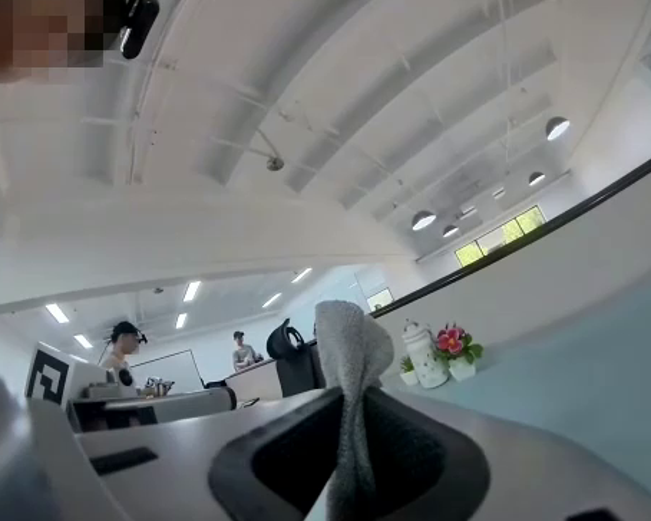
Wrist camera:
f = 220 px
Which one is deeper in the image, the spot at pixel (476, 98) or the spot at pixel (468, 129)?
The spot at pixel (468, 129).
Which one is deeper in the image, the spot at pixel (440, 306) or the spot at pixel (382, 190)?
The spot at pixel (382, 190).
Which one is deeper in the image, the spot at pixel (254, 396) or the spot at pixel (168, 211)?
The spot at pixel (168, 211).
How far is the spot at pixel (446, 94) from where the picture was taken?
2.79 meters.
